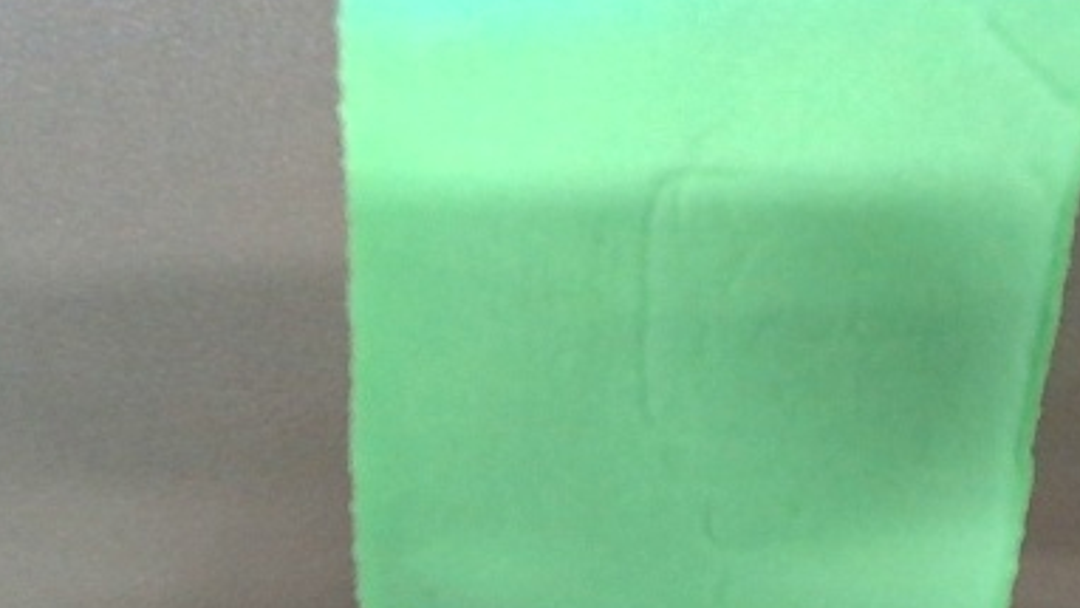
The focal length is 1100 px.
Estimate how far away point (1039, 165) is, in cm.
8.2
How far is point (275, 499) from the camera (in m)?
0.16
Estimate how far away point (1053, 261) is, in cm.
8.4
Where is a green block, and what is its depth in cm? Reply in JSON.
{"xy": [711, 224], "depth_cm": 8.5}
